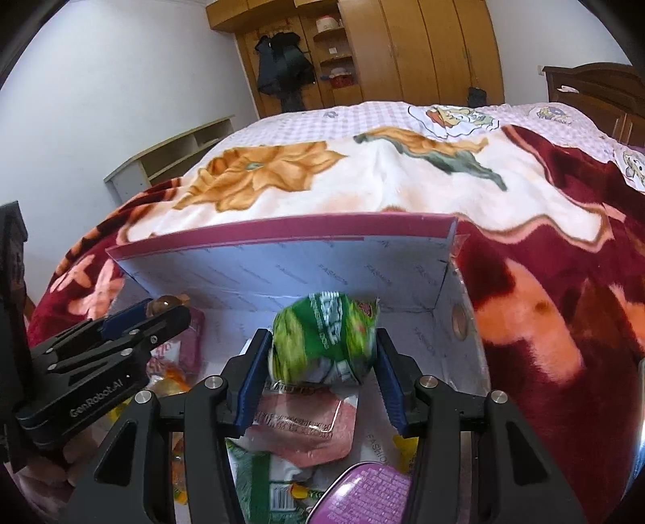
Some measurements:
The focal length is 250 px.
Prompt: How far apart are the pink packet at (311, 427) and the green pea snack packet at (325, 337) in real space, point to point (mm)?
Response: That's roughly 43 mm.

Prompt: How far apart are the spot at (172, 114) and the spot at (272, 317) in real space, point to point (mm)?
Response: That's roughly 2225 mm.

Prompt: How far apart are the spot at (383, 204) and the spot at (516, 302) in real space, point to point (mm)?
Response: That's roughly 184 mm.

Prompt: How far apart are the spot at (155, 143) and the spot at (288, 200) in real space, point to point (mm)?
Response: That's roughly 1807 mm.

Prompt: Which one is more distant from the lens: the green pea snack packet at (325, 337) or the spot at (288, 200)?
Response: The spot at (288, 200) is deeper.

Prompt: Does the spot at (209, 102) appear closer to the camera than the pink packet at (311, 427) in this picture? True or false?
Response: False.

